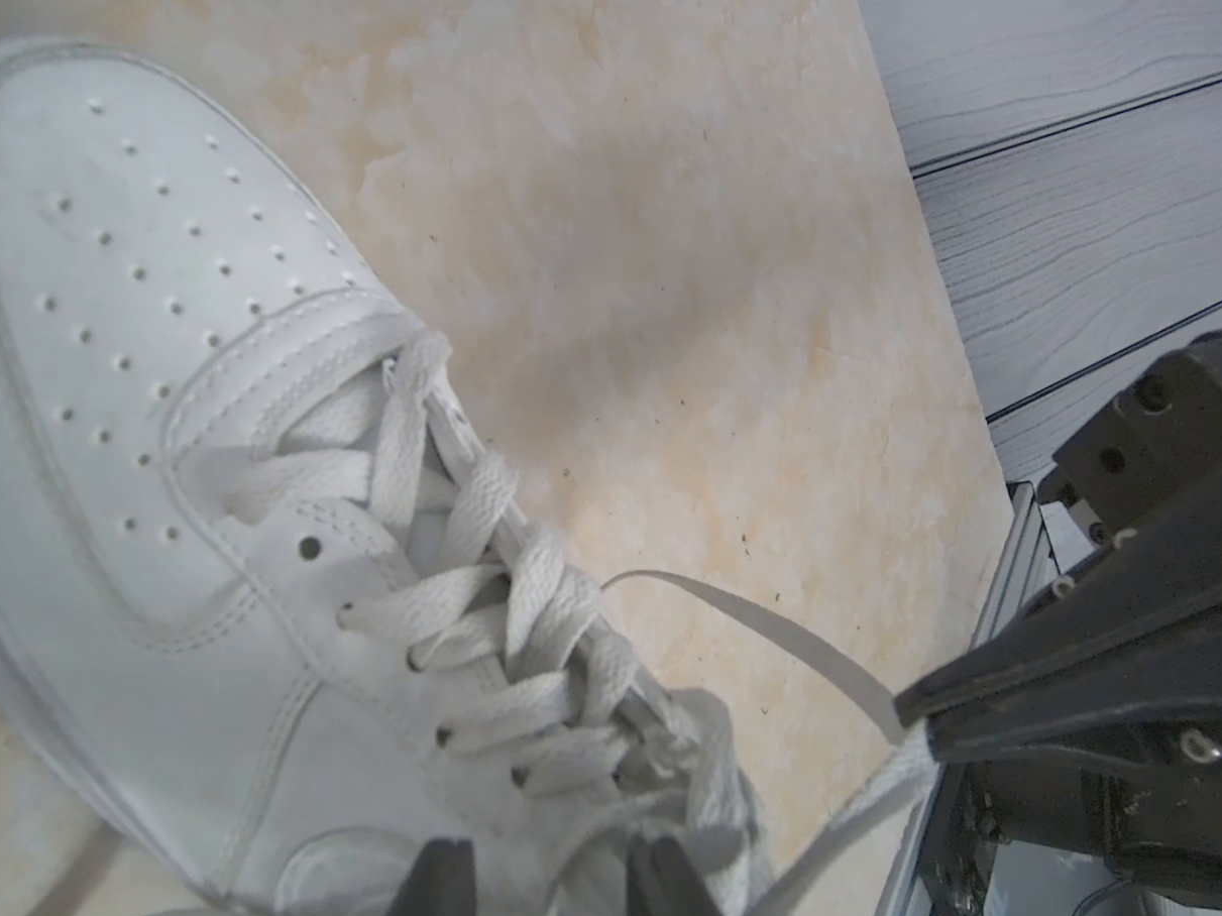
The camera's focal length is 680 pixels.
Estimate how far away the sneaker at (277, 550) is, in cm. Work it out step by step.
Actual size ≈ 9.7 cm
Opposite edges: (47, 760), (452, 392)
Size in pixels = √((452 − 47)² + (760 − 392)²) = 547 px
Depth = focal length × actual size ÷ size in pixels = 680 × 9.7 ÷ 547 = 12.1 cm
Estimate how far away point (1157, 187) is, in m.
0.51
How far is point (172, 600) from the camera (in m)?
0.11
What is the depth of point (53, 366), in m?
0.11
